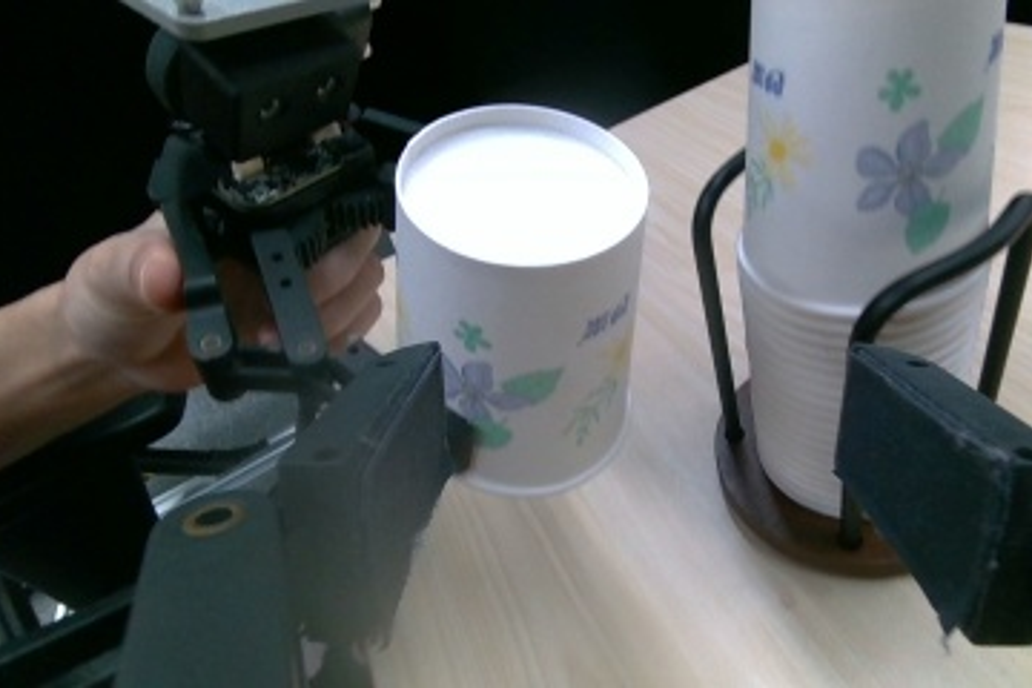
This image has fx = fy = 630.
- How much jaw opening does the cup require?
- Something like 52 millimetres.
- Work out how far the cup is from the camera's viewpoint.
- I'd say 121 millimetres.
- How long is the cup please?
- About 97 millimetres, I think.
